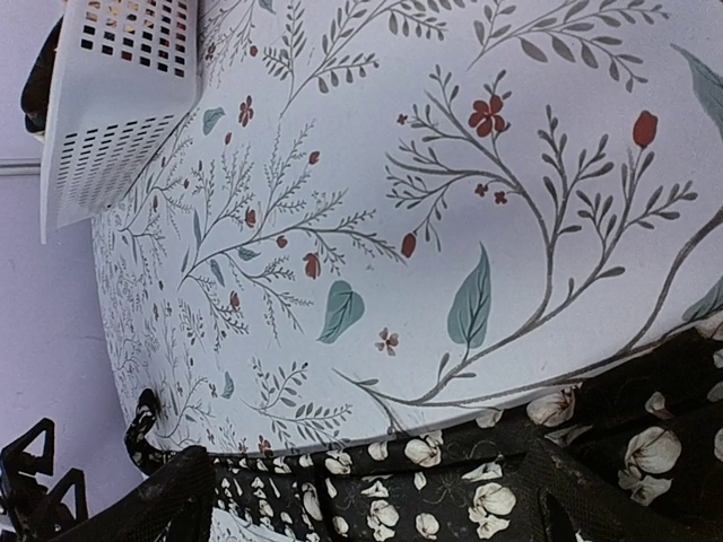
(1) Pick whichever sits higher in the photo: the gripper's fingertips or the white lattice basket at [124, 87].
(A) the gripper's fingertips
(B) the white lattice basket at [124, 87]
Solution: B
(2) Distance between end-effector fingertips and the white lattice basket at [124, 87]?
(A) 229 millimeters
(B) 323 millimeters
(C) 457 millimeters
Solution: A
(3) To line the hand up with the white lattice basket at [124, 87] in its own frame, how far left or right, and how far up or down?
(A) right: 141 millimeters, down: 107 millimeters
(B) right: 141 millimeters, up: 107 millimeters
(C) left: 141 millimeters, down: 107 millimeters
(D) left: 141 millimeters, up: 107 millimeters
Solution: D
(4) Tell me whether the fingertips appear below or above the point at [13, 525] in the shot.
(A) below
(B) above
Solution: B
